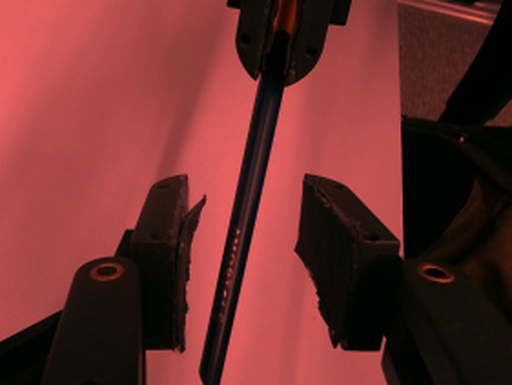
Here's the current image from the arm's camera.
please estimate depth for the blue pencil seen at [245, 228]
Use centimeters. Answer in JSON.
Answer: {"estimate_cm": 11.6}
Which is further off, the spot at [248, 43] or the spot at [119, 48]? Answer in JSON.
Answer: {"estimate": "spot at [119, 48]"}
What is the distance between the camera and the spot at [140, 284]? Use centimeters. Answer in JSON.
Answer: {"estimate_cm": 6.6}
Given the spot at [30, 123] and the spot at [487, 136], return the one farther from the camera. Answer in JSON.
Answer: {"estimate": "spot at [487, 136]"}
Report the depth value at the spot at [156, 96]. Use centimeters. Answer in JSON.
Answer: {"estimate_cm": 22.4}
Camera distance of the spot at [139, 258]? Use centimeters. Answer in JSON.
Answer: {"estimate_cm": 7.3}
